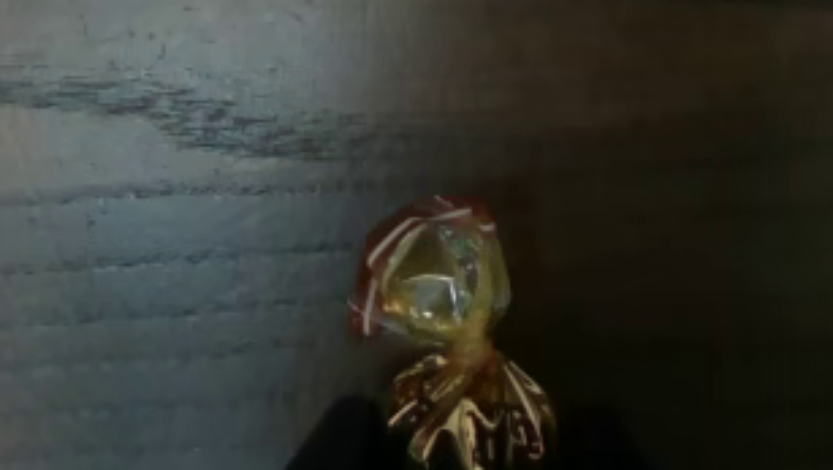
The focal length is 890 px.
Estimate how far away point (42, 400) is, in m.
0.102
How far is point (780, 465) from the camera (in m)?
0.102
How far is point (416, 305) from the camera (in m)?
0.092
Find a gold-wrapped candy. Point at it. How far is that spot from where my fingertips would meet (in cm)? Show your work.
Where the fingertips would meet: pixel (494, 401), depth ≈ 9.9 cm
Gold-wrapped candy: pixel (470, 408), depth ≈ 9.0 cm
Ahead = object depth - fingertip depth = 9.0 - 9.9 = -0.9 cm
Right of the fingertips ≈ -0.2 cm
Down from the fingertips ≈ -0.2 cm
Total distance = √(ahead² + right² + down²) = √((-0.9)² + (-0.2)² + (-0.2)²) = 0.9 cm
